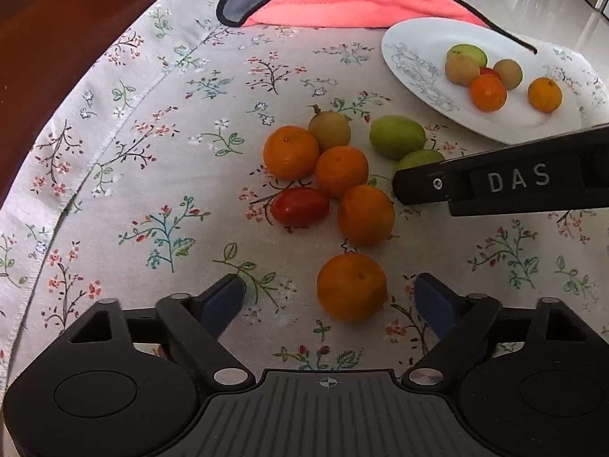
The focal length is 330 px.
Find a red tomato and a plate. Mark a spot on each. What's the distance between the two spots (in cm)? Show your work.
Red tomato: at (300, 206), depth ≈ 17.3 cm
Plate: at (530, 123), depth ≈ 24.4 cm
Gap across the image ≈ 20.0 cm
Depth gap = 24.4 - 17.3 = 7.1 cm
Distance = √(gap across the image² + depth gap²) = √(20.0² + 7.1²) = 21.2 cm
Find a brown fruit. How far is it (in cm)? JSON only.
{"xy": [330, 130], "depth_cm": 19.9}
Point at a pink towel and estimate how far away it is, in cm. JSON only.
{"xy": [365, 2], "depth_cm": 31.2}
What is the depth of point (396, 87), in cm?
26.1
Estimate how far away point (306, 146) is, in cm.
18.6
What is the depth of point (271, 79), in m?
0.253
